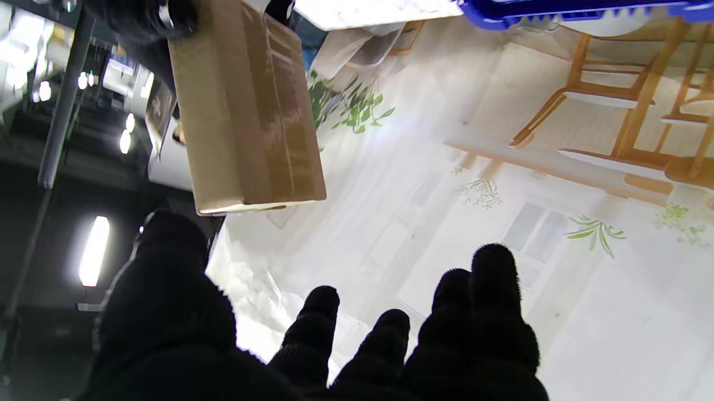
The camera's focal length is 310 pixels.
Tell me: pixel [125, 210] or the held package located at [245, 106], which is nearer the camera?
held package located at [245, 106]
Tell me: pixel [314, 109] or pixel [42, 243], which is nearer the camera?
pixel [314, 109]
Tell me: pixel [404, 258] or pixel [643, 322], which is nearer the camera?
pixel [643, 322]
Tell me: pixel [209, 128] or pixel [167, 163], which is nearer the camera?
pixel [209, 128]
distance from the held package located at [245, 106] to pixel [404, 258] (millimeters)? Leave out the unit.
539
